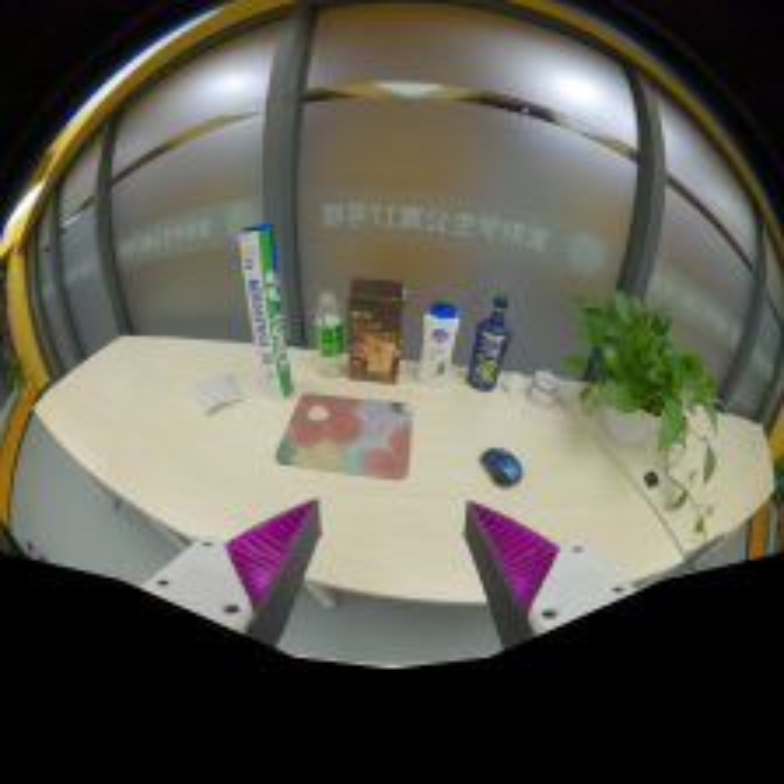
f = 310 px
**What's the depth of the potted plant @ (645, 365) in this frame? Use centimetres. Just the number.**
47.9

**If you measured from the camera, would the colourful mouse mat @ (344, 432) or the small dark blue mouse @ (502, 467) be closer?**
small dark blue mouse

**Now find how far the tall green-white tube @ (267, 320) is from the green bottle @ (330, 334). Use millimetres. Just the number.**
164

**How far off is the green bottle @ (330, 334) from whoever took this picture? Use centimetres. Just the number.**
67.9

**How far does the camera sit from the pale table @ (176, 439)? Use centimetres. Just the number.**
56.0

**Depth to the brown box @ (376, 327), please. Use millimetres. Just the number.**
654

